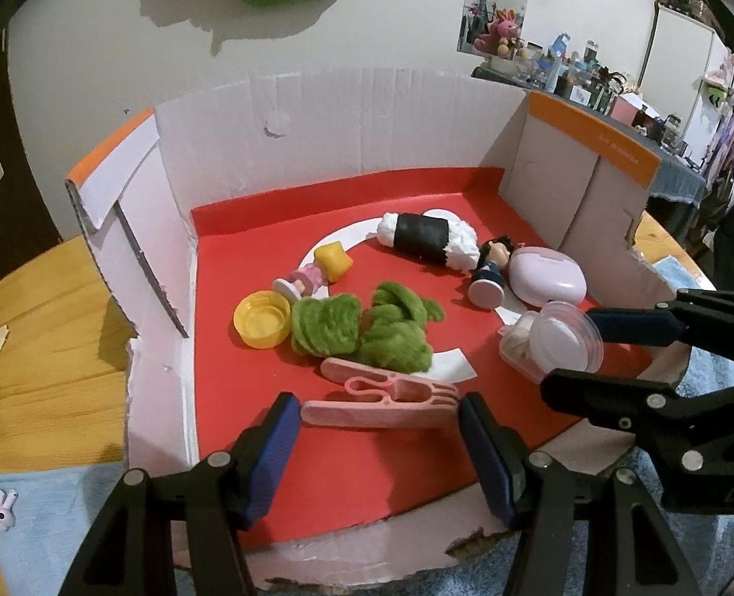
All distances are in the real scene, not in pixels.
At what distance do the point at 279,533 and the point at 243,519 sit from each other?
0.165 feet

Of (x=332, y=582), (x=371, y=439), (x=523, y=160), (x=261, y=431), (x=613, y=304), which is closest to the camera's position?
(x=332, y=582)

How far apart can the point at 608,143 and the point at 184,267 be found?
11.11 inches

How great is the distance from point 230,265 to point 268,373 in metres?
0.086

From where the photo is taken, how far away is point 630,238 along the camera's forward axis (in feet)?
0.497

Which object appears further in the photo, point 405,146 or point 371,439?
point 405,146

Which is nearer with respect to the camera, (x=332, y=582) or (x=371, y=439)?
(x=332, y=582)

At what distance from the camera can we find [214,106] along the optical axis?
0.149m

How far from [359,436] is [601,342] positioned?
0.122 m

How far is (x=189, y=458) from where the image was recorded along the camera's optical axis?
10.8cm

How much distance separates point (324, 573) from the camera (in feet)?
0.206

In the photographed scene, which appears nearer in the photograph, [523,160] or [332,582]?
[332,582]

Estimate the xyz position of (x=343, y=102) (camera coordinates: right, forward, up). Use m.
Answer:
(-0.017, 0.179, 0.129)

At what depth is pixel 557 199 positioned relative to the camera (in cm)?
20.6

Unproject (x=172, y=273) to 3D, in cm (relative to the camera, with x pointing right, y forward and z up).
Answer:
(-10.7, 15.0, 1.5)

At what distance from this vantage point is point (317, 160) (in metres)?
0.202

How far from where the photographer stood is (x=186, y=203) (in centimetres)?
18.3

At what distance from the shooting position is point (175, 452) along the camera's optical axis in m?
0.101

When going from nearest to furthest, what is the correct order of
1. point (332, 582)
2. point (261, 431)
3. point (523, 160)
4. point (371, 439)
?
point (332, 582)
point (261, 431)
point (371, 439)
point (523, 160)

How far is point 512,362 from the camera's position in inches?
5.57

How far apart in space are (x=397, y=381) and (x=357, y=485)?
1.80 inches

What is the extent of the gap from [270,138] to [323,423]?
0.563ft

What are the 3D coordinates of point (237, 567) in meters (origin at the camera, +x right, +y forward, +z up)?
(-0.025, 0.039, -0.050)
